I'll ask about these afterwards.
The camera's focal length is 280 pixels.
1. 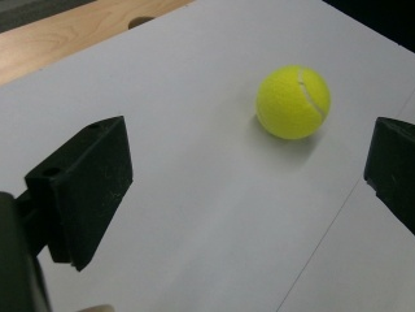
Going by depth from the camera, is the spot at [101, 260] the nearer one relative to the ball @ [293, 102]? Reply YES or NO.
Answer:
YES
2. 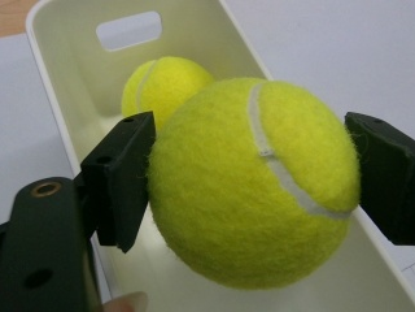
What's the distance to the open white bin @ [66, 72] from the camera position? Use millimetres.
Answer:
171 millimeters
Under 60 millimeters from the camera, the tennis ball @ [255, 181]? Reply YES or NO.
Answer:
NO
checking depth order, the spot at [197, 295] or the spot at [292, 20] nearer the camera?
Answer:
The spot at [197, 295]
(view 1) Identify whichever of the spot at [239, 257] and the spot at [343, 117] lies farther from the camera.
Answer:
The spot at [343, 117]
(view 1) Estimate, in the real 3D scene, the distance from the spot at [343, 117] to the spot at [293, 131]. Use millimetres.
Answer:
100 millimeters
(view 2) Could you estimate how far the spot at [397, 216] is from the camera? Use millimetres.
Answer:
77 millimeters
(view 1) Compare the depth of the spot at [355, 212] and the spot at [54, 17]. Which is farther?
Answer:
The spot at [54, 17]
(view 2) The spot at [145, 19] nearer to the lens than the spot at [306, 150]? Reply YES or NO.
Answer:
NO
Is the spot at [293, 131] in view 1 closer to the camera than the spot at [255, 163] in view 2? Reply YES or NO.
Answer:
NO
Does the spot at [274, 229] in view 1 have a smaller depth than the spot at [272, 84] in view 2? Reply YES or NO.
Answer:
NO
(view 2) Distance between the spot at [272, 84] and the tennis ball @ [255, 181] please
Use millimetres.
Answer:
32 millimeters
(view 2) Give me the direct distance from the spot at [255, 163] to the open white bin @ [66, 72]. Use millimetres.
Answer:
146 millimeters
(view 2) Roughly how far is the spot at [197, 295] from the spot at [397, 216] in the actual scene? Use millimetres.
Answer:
142 millimeters
